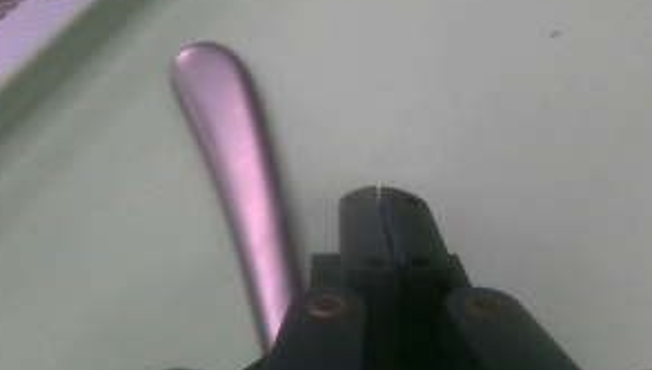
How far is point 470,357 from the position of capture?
0.201 feet

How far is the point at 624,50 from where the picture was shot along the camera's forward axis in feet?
0.434

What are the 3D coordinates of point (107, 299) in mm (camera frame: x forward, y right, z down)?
(107, -48, 26)

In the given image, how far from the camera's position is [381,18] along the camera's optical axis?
129 mm

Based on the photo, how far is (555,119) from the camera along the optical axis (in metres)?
0.125

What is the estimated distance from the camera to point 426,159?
0.120 metres

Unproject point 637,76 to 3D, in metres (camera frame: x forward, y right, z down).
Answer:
(0.130, 0.085, -0.029)

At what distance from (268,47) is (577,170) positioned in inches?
3.35

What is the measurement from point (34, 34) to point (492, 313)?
0.128m

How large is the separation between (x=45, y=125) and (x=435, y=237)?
0.306ft

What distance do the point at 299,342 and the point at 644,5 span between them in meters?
0.139

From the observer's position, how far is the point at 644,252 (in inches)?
4.65

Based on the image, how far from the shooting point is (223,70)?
0.122 m

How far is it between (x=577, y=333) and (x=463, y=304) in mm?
60

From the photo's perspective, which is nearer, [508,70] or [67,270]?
[67,270]

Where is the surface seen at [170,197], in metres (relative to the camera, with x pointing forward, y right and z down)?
(0.114, -0.036, 0.003)

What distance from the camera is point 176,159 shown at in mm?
116

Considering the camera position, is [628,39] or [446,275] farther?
[628,39]

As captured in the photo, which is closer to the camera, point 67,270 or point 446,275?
point 446,275

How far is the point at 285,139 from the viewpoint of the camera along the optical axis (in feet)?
0.391

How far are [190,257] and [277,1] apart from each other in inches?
2.74

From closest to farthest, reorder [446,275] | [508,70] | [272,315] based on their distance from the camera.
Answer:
[446,275]
[272,315]
[508,70]

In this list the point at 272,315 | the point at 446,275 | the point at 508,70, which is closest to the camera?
the point at 446,275
